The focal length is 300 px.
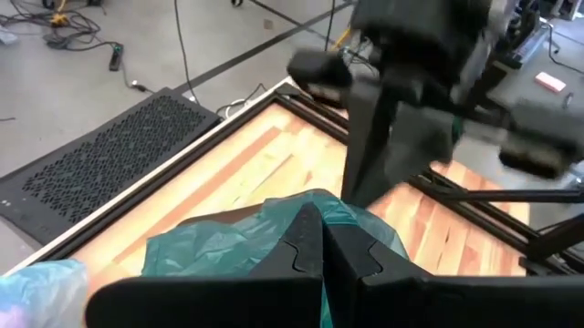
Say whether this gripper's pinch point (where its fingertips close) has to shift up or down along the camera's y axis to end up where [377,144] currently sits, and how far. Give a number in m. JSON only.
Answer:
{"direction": "up", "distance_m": 0.034}

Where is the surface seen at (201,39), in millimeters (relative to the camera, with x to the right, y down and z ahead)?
(-794, -1091, 2508)

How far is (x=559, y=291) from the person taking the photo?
0.117 ft

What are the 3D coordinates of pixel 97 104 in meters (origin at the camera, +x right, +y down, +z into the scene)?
(-1.197, -0.383, 1.778)

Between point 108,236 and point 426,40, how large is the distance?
22.19 inches

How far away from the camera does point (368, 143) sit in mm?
185

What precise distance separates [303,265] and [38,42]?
2.78 meters

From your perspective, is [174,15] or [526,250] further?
[174,15]

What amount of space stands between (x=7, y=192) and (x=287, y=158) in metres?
0.69

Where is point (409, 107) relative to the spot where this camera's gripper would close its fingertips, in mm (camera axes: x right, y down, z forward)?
(59, -55, 68)

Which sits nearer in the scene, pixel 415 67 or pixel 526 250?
pixel 415 67

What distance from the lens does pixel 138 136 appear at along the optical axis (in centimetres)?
91.1

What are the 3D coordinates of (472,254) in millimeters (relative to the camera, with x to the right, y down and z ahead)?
(395, 194, 651)

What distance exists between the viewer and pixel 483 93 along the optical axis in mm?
837

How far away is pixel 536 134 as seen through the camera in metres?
0.14

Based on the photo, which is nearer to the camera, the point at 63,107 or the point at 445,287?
the point at 445,287

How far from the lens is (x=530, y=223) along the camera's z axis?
2.493ft

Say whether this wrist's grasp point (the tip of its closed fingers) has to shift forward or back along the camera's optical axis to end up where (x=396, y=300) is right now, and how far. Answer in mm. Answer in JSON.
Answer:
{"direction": "back", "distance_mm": 65}

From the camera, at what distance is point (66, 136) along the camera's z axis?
1.58 metres

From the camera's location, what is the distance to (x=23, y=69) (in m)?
1.83

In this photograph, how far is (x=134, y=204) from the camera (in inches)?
21.67

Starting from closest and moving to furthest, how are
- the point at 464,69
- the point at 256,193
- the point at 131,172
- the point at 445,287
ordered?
the point at 445,287 < the point at 464,69 < the point at 256,193 < the point at 131,172

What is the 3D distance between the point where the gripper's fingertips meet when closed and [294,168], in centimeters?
59.1

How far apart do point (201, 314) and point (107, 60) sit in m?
2.52

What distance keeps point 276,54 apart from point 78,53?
1477 mm

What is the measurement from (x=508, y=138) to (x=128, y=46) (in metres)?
2.64

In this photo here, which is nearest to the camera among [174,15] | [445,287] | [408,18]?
[445,287]
